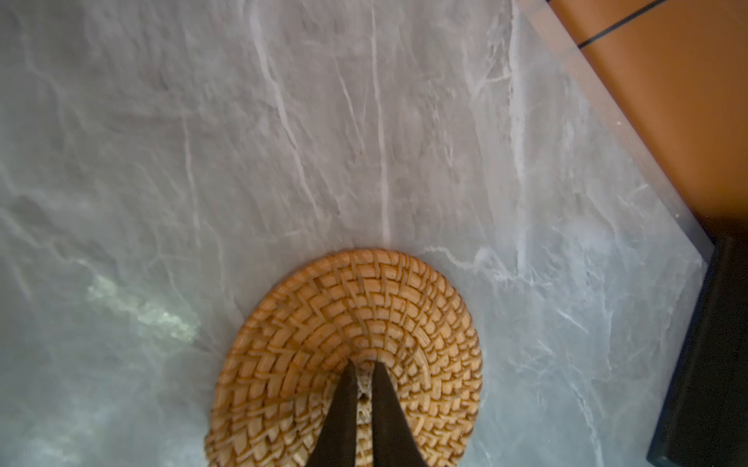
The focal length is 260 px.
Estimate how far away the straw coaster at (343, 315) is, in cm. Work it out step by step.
Physical size ≈ 10.2 cm
Opposite edges: (226, 358), (481, 358)
Apparent size = 481 − 226 = 255 px
Distance = focal length × physical size / apparent size = 260 × 10.2 / 255 = 10.4 cm
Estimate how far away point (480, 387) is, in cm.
11.6
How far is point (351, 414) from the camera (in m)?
0.071
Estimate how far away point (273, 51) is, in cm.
9.1
